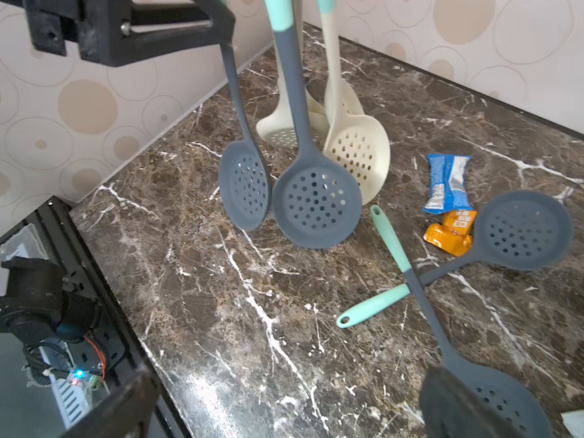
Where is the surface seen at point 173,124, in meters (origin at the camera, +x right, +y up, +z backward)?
(-0.303, 0.227, -0.719)

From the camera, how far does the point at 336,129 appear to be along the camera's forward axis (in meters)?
0.312

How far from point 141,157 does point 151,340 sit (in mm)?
380

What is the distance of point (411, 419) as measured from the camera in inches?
12.86

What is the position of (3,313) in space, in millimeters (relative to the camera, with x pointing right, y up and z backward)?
(-344, -105, -329)

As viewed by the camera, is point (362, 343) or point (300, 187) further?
point (362, 343)

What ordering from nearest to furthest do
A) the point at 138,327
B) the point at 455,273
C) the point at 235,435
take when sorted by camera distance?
the point at 235,435, the point at 455,273, the point at 138,327

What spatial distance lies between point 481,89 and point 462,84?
3.8 cm

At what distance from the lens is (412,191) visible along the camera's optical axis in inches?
18.29

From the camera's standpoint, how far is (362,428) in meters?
0.330

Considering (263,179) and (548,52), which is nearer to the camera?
(263,179)

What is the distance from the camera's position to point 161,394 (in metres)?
0.388

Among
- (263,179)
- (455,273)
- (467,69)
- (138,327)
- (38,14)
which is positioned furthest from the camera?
(467,69)

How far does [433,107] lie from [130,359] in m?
0.663

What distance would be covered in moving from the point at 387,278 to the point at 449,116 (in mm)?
320

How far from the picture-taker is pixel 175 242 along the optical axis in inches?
19.75

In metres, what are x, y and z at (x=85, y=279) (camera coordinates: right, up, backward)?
(-0.363, -0.100, -0.486)

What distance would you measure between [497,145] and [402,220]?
21.1 cm

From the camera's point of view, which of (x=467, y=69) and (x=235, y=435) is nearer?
(x=235, y=435)

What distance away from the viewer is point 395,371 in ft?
1.155

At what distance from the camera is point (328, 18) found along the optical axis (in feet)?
0.680

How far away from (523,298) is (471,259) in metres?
0.075

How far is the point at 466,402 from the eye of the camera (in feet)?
0.246
